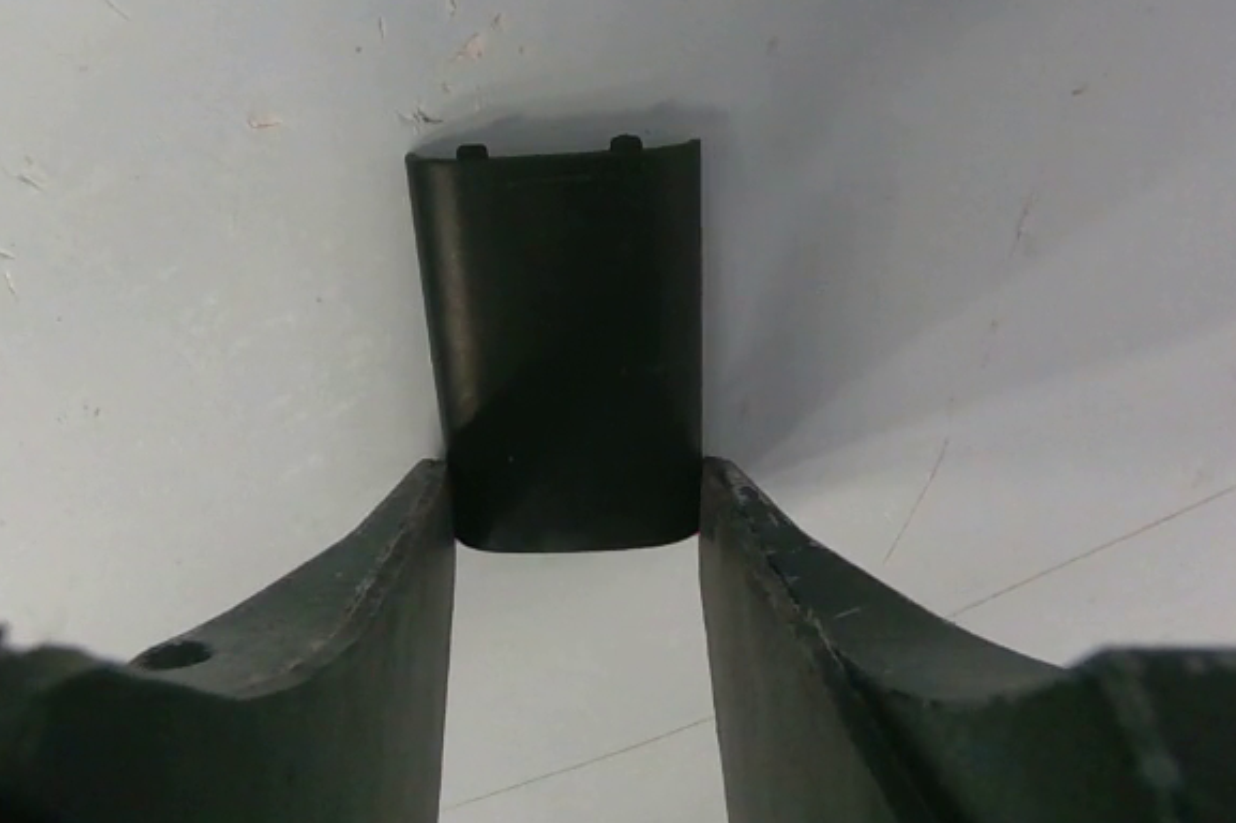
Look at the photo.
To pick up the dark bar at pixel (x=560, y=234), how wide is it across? About 3.8 cm.
